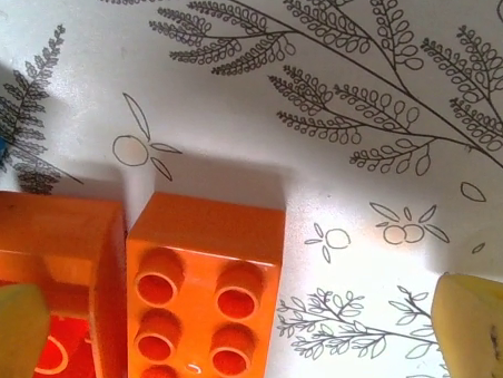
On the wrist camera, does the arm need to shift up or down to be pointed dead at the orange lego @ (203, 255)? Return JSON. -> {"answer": "up"}
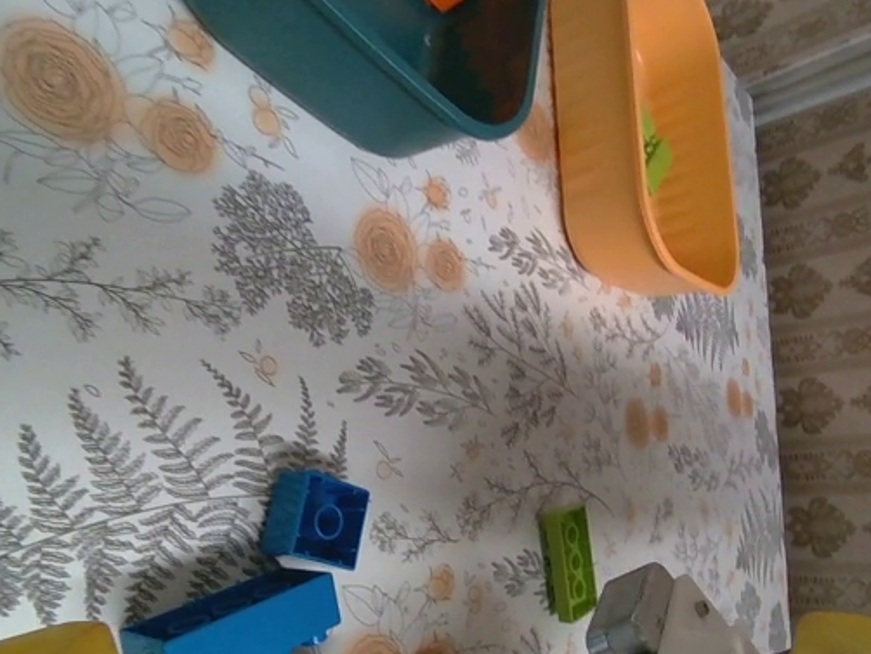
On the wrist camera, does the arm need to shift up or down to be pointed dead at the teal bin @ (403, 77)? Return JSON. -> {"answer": "up"}
